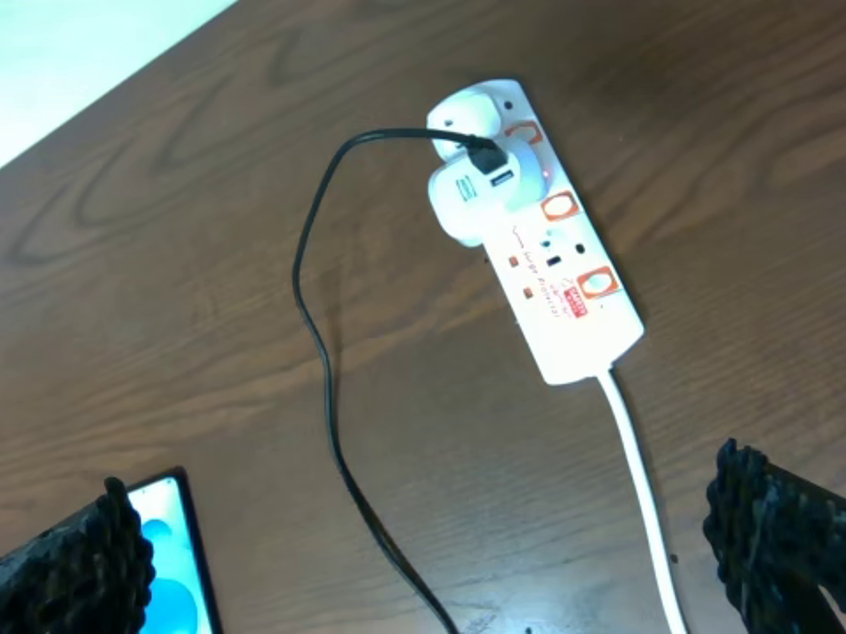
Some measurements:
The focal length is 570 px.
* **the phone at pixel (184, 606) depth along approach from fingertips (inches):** 9
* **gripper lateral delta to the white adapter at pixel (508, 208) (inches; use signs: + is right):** 2
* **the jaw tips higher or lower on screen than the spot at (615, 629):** higher
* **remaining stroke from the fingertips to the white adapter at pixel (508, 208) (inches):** 10
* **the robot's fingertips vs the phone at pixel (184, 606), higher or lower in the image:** higher
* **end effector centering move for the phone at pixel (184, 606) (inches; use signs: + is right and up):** [-7, -12]
